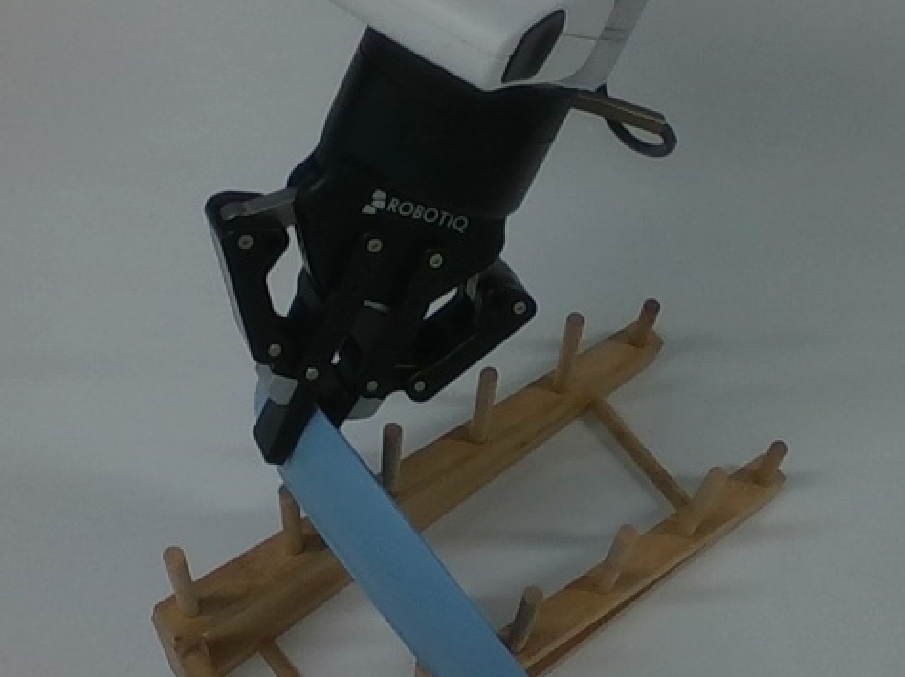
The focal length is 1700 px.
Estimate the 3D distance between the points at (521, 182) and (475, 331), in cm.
7.4
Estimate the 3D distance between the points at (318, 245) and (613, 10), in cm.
12.9
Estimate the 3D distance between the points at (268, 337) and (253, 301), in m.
0.017
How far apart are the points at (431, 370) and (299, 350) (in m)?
0.052
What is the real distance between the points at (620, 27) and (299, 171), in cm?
12.0
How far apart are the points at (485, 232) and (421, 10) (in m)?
0.131
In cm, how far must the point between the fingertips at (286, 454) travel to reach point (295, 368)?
4.7
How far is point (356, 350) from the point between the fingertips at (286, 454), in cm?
4.9
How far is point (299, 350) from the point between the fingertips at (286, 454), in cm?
5.3
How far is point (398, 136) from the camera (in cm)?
55.6
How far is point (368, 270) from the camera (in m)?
0.589
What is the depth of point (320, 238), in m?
0.585
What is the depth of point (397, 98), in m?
0.553
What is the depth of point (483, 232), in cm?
60.7
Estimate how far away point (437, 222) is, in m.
0.598
